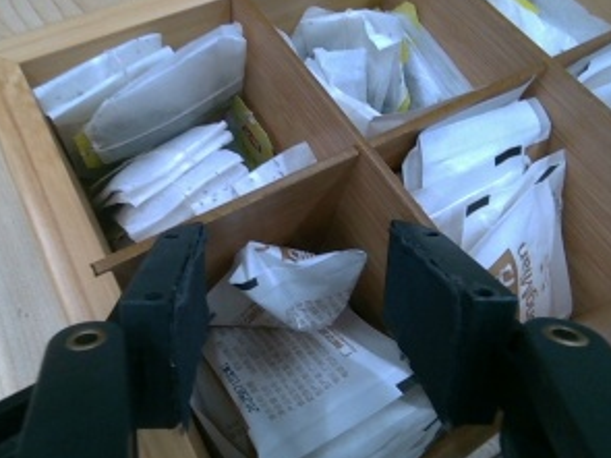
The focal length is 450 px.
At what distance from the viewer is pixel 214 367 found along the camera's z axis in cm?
13.0

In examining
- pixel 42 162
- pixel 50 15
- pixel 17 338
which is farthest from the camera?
pixel 50 15

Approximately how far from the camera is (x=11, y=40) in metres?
0.117

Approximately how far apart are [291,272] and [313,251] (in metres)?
0.035

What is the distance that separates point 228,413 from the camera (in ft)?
0.428

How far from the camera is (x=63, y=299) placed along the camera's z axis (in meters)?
0.091

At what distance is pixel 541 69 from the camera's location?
14.0 centimetres

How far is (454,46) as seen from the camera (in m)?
0.163

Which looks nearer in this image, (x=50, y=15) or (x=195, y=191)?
(x=195, y=191)

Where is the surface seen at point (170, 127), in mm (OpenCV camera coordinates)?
(-44, -33, 143)

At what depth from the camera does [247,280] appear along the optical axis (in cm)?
10.6

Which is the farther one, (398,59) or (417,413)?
(398,59)

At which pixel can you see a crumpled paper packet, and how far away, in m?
[295,280], 0.113 m

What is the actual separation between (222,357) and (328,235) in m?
0.049

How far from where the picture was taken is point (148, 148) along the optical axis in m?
0.144

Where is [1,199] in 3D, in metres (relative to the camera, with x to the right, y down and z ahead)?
(-0.127, -0.012, 0.174)

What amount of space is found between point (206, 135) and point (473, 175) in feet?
0.260
